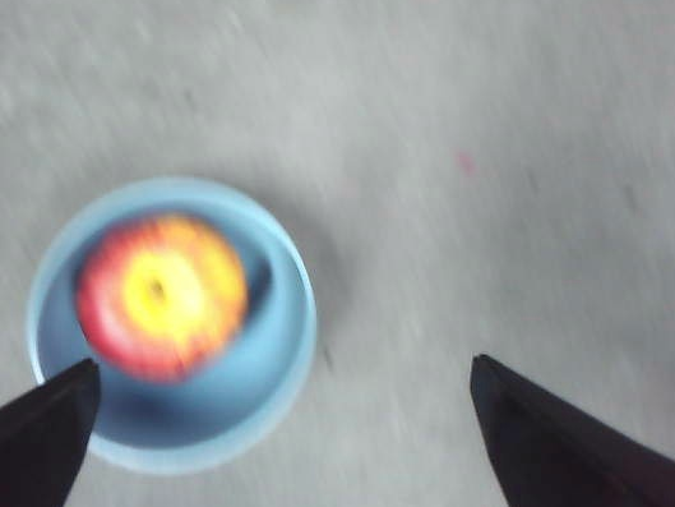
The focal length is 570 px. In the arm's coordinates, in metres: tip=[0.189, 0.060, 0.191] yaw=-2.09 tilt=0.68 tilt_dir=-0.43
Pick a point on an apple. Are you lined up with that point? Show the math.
Apple: at (162, 296)
Going straight down, the gripper lands at: (309, 399)
Error right in the picture ≈ -0.058 m
Error up in the picture ≈ 0.037 m
Picture right, in the arm's axes = (cos(yaw), sin(yaw)) = (cos(-2.09), sin(-2.09)) = (-0.496, -0.868)
Picture up, in the arm's axes = (-sin(yaw), cos(yaw)) = (0.868, -0.496)
Move = error right × picture right + error up × picture up = -0.058 × (-0.496, -0.868) + 0.037 × (0.868, -0.496) = (0.061, 0.032) m
Goal = tip + move = (0.189, 0.060) + (0.061, 0.032) = (0.250, 0.092) m
Length of the move = √(0.061² + 0.032²) = 0.069 m
Lined up (within 0.02 m)? 0.069 ≥ 0.02, so no
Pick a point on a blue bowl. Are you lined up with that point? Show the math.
Blue bowl: at (252, 411)
Going straight down, the gripper lands at: (309, 399)
Error right in the picture ≈ -0.023 m
Error up in the picture ≈ -0.008 m
Picture right, in the arm's axes = (cos(yaw), sin(yaw)) = (cos(-2.09), sin(-2.09)) = (-0.496, -0.868)
Picture up, in the arm's axes = (-sin(yaw), cos(yaw)) = (0.868, -0.496)
Move = error right × picture right + error up × picture up = -0.023 × (-0.496, -0.868) + (-0.008) × (0.868, -0.496) = (0.004, 0.024) m
Goal = tip + move = (0.189, 0.060) + (0.004, 0.024) = (0.193, 0.084) m
Length of the move = √(0.004² + 0.024²) = 0.024 m
Lined up (within 0.02 m)? 0.024 ≥ 0.02, so no
